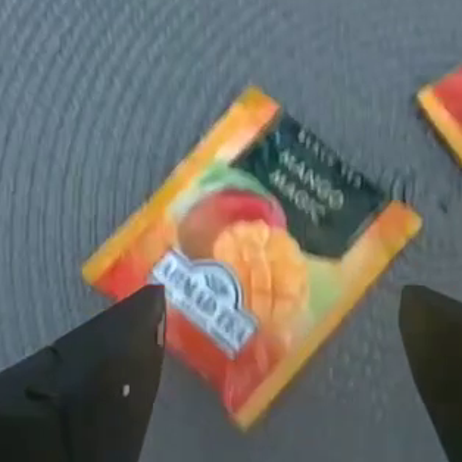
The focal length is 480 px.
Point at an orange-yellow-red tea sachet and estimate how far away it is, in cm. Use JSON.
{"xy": [268, 233], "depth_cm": 14.0}
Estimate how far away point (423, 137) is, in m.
0.146
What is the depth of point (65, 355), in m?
0.070
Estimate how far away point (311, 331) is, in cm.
13.5
